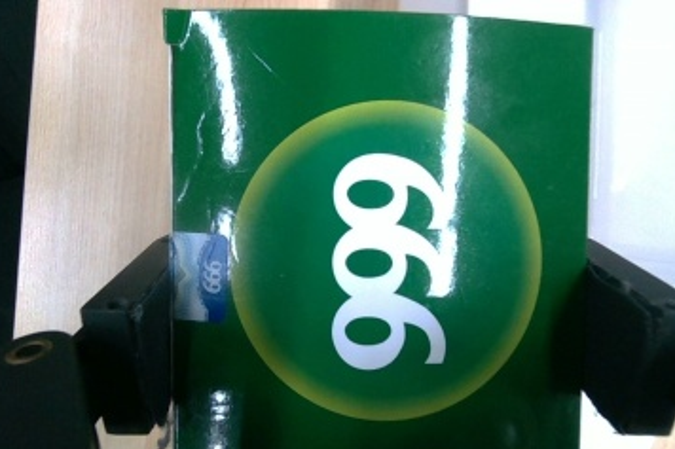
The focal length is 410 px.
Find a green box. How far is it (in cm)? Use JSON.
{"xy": [382, 129], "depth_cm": 7.5}
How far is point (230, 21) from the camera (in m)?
0.073
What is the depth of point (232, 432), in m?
0.078
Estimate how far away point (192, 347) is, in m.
0.077
